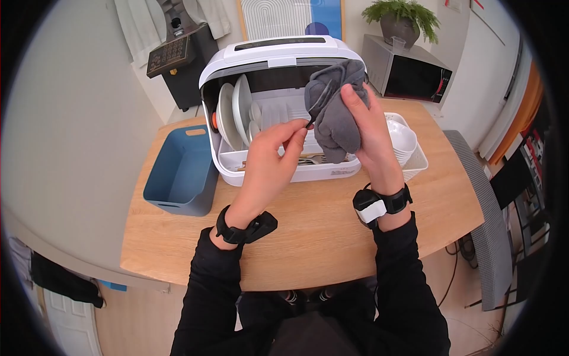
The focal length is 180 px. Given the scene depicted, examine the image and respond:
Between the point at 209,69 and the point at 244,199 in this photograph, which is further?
the point at 209,69

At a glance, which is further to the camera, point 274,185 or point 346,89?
point 274,185

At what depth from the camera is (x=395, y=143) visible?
14.72 inches

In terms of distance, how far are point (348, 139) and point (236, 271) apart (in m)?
0.290

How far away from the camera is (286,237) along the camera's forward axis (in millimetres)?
381

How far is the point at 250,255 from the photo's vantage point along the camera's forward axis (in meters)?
0.366

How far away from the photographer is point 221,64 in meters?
0.303

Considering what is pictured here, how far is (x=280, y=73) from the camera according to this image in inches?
22.07

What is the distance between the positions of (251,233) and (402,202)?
0.244 metres

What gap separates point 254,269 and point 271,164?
0.830 feet

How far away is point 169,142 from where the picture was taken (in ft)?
1.534

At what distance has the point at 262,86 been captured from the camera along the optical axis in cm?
56.5

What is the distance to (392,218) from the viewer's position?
257 millimetres

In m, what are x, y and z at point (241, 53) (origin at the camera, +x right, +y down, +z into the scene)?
(-0.072, -0.233, 0.293)

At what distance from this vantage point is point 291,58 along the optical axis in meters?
0.272

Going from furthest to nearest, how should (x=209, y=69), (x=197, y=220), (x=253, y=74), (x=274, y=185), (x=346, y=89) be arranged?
(x=253, y=74) → (x=197, y=220) → (x=209, y=69) → (x=274, y=185) → (x=346, y=89)

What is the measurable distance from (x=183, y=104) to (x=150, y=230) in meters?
0.722

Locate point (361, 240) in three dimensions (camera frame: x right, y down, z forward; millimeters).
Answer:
(183, 147, 348)

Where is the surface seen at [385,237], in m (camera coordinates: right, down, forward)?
(0.197, 0.118, 0.278)

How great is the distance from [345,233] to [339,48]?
386 mm

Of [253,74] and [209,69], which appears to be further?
[253,74]

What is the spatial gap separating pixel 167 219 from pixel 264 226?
33.0 cm

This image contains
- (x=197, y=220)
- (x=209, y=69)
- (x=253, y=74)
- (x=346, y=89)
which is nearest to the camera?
(x=346, y=89)
